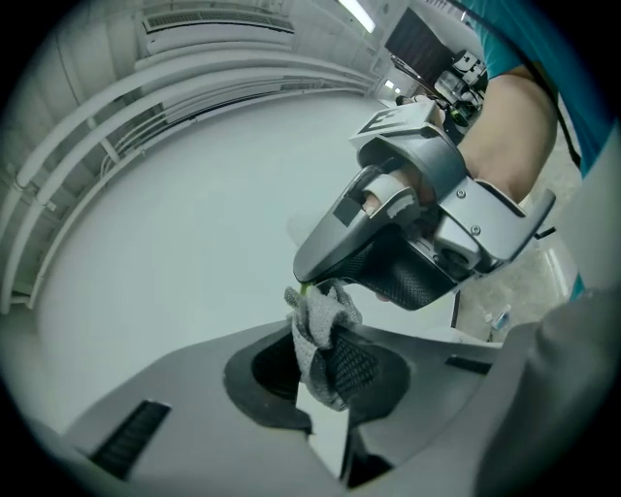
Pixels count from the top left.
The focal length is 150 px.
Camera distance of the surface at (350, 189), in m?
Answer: Roughly 0.113 meters.
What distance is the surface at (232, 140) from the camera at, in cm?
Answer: Roughly 79.2 centimeters.
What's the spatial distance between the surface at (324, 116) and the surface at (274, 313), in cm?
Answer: Roughly 180.7 centimeters.
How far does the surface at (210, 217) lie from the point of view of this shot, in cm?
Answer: Roughly 58.9 centimeters.
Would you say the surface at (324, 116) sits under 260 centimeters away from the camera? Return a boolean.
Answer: True
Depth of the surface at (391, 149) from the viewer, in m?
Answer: Roughly 0.100 meters.
